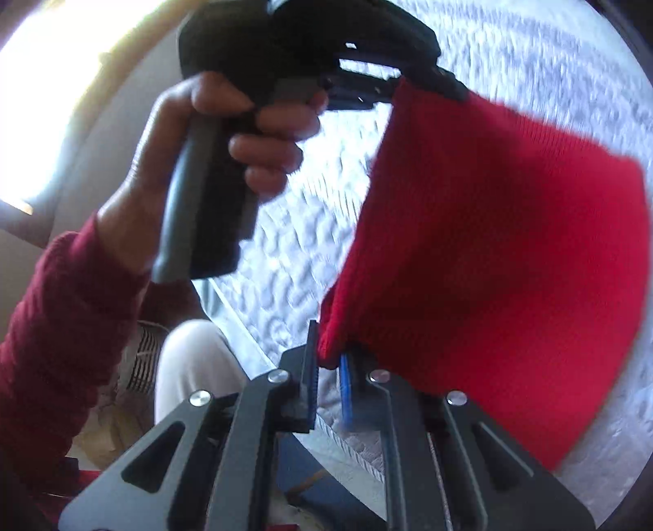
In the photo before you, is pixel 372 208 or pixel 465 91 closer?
pixel 372 208

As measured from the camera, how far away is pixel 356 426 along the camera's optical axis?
0.207ft

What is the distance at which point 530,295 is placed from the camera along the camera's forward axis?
0.426 feet

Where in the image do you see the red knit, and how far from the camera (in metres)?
(490, 253), 0.134 metres

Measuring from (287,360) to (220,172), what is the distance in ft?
0.27

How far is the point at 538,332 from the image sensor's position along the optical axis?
12.1 cm

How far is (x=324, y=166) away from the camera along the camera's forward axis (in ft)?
0.81

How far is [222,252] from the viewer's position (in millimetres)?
103

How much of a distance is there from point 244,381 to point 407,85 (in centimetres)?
31.5

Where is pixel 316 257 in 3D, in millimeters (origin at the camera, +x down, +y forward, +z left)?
(-9, 217, 9)

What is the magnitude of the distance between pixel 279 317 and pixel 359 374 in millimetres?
148

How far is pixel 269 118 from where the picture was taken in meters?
0.10

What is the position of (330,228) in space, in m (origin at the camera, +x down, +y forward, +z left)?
(-0.035, 0.220, -0.002)

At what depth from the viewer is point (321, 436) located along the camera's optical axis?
0.631ft

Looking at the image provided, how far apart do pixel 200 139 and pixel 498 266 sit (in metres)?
0.18

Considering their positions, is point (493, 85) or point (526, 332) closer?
point (526, 332)

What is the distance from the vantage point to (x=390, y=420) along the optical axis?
0.181 feet

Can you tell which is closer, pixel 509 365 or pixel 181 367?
pixel 509 365
